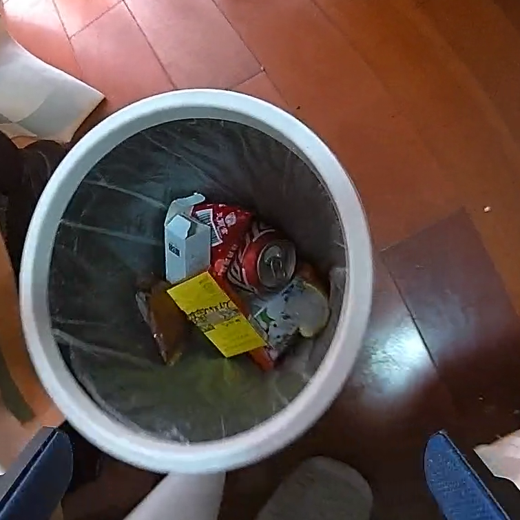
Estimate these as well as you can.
the yellow box len:
3.9 in
camera depth of the yellow box:
16.3 in
